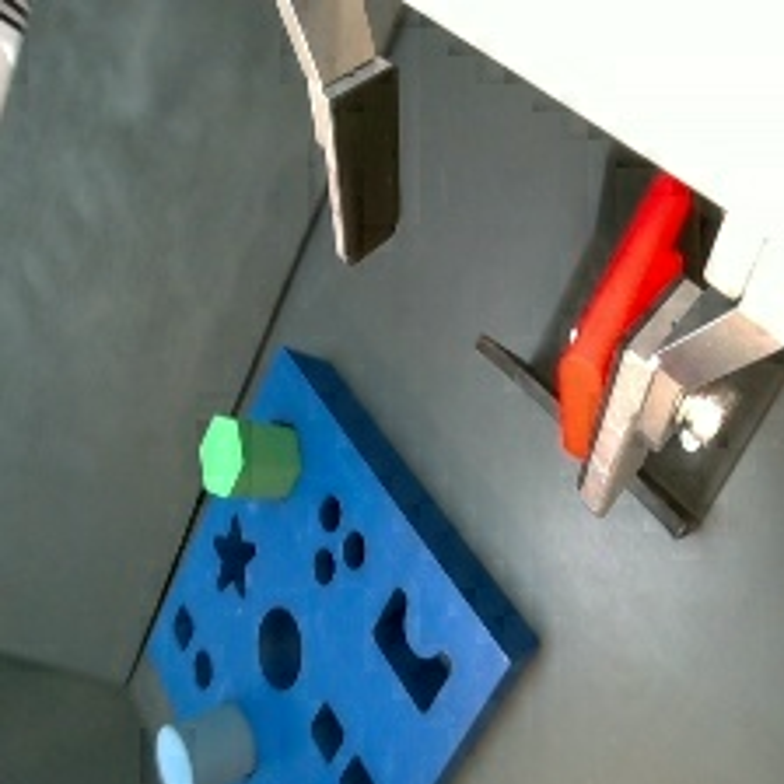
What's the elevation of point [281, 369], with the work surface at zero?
4.9cm
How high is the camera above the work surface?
32.7cm
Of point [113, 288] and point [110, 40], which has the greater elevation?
Point [110, 40]
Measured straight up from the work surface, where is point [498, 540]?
0.0cm
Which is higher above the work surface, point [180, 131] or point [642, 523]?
Point [180, 131]
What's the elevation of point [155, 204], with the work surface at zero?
8.6cm
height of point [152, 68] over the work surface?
10.8cm
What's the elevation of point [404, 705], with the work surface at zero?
4.9cm
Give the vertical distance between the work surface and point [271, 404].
4.9cm
